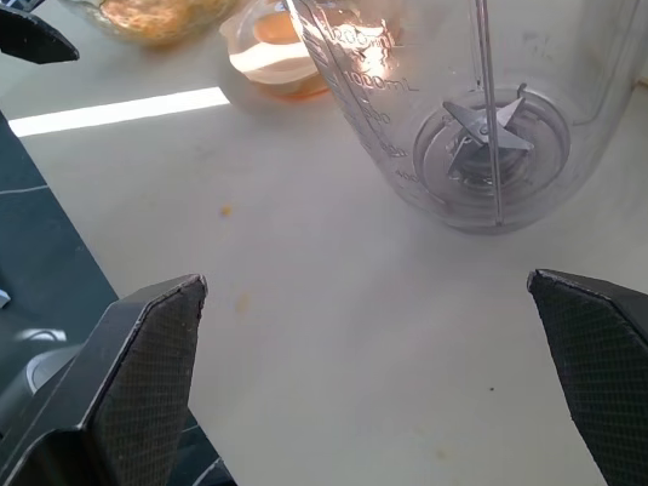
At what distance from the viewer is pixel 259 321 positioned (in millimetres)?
246

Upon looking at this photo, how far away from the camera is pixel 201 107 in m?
0.36

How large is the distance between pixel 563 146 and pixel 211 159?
21.4cm

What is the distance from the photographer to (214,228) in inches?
11.44

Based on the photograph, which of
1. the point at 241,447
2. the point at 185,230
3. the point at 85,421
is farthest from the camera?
the point at 185,230

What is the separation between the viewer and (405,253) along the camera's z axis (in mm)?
236

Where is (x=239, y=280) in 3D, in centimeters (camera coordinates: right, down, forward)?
(-4.7, 2.1, 26.4)

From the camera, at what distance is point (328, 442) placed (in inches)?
8.06

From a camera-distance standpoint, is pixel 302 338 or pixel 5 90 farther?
pixel 5 90

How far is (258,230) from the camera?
278 millimetres

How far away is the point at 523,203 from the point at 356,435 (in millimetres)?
132

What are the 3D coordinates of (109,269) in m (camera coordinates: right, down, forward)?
(-0.135, 0.017, 0.301)

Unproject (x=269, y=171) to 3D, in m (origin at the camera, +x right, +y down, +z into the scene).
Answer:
(-0.034, -0.044, 0.299)

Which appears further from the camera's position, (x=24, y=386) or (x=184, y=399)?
(x=24, y=386)

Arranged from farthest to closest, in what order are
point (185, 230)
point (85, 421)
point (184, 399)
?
point (185, 230), point (184, 399), point (85, 421)

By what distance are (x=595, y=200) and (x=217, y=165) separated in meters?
0.22

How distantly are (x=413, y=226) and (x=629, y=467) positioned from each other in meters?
0.18

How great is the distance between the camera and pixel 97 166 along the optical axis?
365 millimetres

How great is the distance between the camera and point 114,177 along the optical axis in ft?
1.15

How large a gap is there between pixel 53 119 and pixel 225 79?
17.4 centimetres

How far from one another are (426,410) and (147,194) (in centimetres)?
23.4

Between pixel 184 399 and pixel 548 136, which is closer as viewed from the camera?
pixel 184 399

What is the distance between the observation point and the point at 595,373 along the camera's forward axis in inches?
3.05
